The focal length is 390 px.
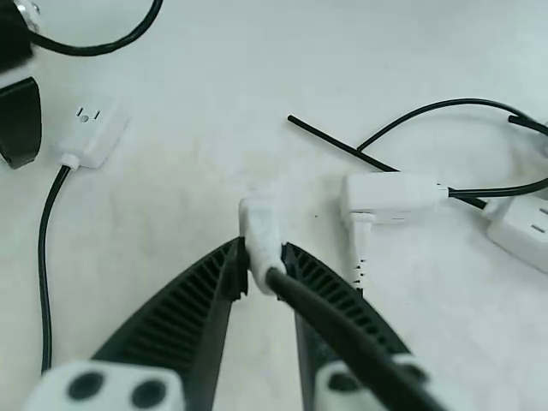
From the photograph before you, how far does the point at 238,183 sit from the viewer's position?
24.9 cm

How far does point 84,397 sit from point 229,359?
0.446 ft

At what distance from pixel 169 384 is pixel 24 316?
7.23 inches

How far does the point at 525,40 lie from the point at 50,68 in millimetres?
380

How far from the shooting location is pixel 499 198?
22.2 cm

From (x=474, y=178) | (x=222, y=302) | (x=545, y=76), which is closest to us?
(x=222, y=302)

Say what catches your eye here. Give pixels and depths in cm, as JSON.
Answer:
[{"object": "lone socket", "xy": [90, 134], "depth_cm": 25.9}, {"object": "socket block", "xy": [523, 230], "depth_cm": 20.2}, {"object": "white plug", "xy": [259, 234], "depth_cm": 13.6}]

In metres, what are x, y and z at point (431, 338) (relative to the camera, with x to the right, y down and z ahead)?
(0.081, 0.069, 0.195)

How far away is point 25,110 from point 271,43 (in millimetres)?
207

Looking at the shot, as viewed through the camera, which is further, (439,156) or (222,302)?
(439,156)

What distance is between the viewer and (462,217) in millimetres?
228

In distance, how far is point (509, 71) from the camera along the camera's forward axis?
0.938 feet

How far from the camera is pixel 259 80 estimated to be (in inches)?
11.61

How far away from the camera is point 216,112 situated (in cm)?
28.1

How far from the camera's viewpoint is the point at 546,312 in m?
0.20

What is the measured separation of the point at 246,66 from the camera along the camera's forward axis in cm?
30.4

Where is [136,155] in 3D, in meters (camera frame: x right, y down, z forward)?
(-0.091, -0.031, 0.268)

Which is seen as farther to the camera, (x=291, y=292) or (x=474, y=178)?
(x=474, y=178)
